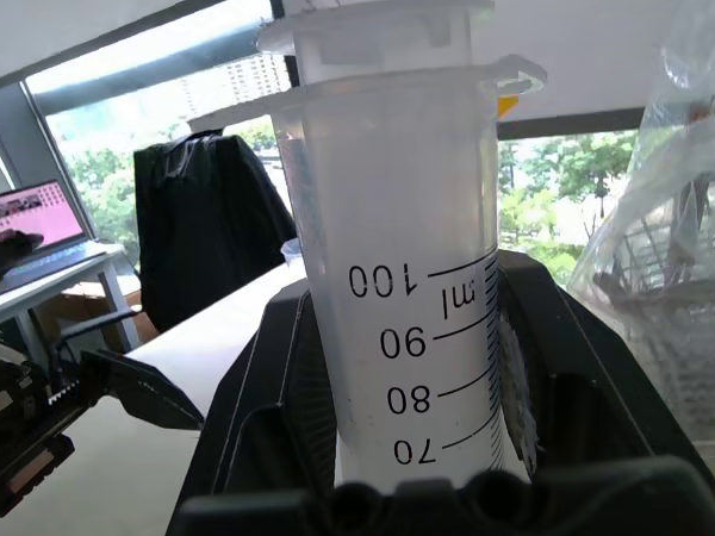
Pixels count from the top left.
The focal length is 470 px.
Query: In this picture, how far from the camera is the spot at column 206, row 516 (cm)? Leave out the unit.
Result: 5.8
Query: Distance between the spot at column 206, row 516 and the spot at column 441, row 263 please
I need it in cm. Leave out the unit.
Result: 4.7
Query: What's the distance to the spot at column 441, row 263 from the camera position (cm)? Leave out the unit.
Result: 7.2
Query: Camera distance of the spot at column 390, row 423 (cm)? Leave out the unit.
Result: 8.2
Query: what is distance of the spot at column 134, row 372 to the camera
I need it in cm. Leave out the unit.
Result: 20.3
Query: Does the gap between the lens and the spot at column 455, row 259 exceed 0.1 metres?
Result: Nope
